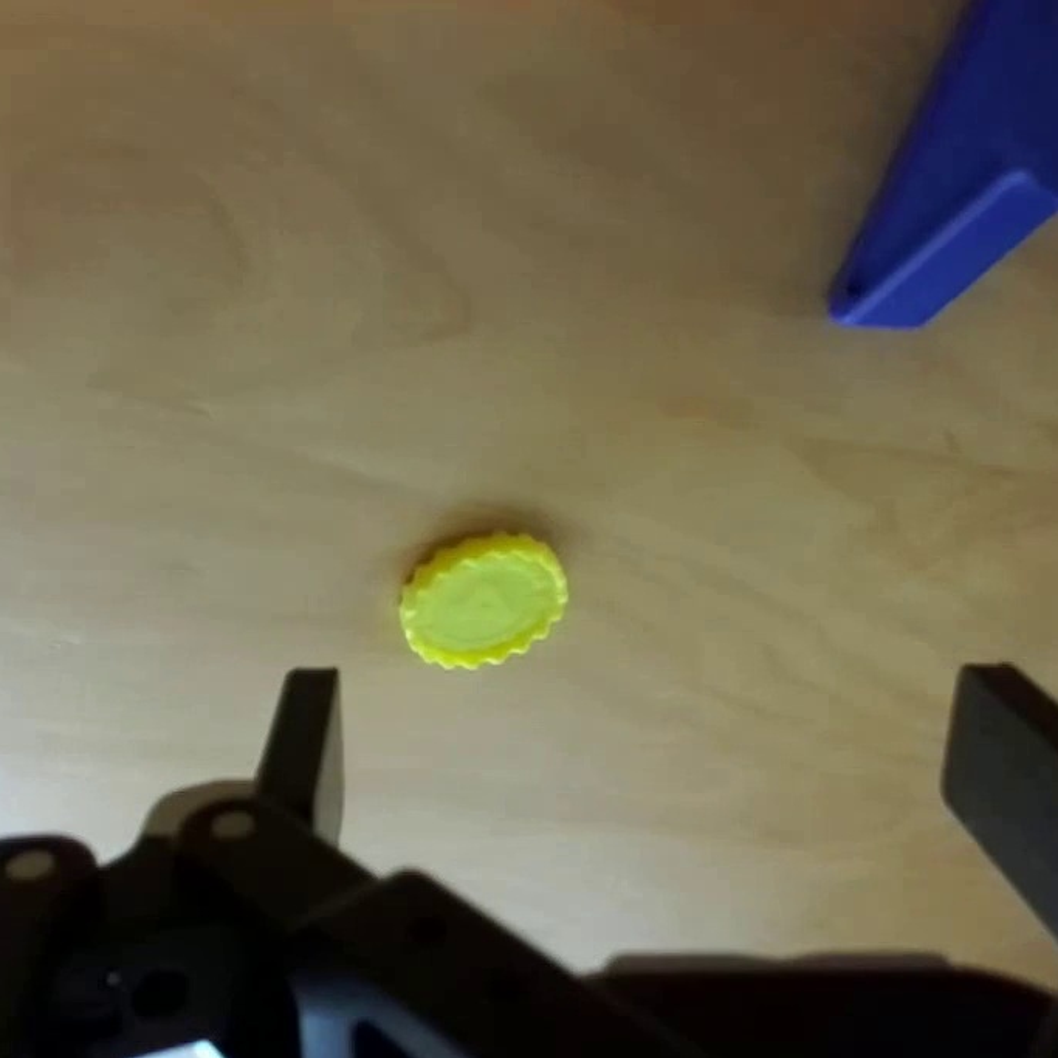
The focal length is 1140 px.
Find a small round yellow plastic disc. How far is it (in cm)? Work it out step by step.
Pixel: (485, 601)
Edges: (398, 612), (568, 586)
Apparent span = √((568 - 398)² + (612 - 586)²) = 172 px
Physical span ≈ 3.2 cm
Depth = focal length · physical span / apparent span = 1140 · 3.2 / 172 = 21.2 cm
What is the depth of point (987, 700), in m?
0.147
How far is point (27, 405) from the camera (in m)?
0.159
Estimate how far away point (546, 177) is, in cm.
15.5
